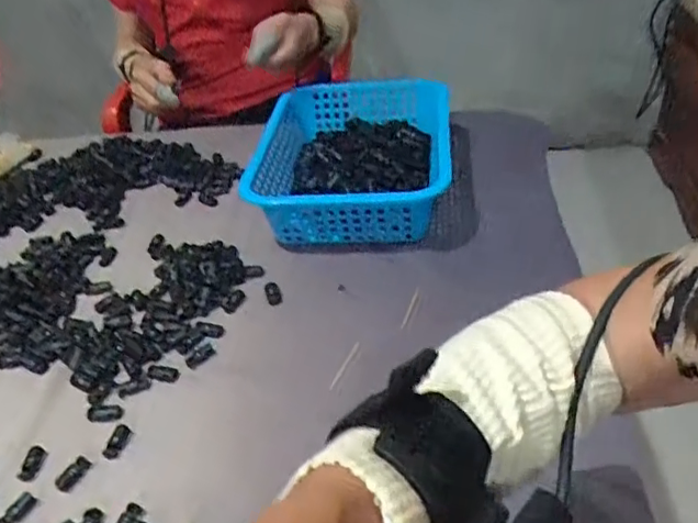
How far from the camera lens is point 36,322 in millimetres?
638

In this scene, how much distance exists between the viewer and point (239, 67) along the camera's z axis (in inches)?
41.82

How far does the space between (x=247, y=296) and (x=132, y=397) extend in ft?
0.49

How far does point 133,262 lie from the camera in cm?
72.0

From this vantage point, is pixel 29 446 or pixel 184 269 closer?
pixel 29 446

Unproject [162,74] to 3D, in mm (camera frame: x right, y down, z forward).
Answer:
(-283, -285, 961)

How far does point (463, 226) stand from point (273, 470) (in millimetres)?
334

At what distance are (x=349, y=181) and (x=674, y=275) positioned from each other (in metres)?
0.53

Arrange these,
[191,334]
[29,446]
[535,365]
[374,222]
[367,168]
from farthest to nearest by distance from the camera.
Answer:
1. [367,168]
2. [374,222]
3. [191,334]
4. [29,446]
5. [535,365]

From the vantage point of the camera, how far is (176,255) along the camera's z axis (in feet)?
2.27

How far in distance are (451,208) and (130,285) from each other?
351 millimetres

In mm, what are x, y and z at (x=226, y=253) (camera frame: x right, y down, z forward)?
(-133, -9, 687)

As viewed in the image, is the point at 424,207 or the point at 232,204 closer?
the point at 424,207

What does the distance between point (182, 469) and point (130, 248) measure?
0.34 metres

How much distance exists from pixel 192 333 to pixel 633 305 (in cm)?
43.0

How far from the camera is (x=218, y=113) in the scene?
1.22 meters

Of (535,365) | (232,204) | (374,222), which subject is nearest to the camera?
(535,365)

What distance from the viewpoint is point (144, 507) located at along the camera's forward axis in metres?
0.46

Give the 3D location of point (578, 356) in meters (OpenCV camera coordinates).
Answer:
(0.097, 0.040, 0.267)

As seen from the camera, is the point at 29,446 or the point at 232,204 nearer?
the point at 29,446

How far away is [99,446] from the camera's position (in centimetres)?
50.5

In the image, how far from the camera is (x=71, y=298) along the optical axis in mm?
665

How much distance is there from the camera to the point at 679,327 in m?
0.23
